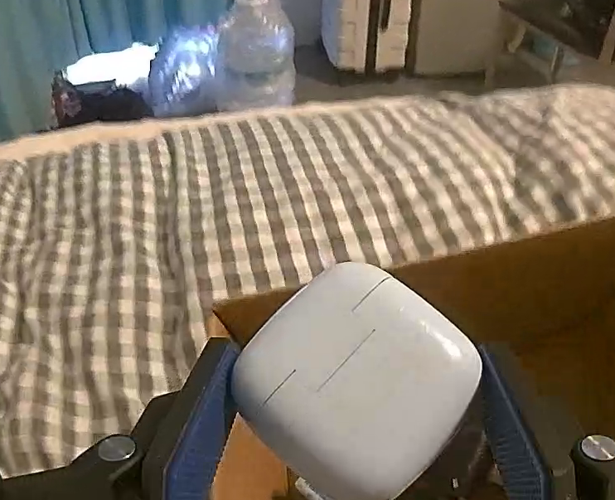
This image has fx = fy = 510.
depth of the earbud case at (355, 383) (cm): 10
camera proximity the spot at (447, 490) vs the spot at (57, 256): spot at (447, 490)
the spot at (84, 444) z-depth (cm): 27
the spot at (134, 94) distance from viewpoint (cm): 179
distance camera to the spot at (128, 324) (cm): 32
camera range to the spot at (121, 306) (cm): 33
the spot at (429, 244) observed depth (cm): 35
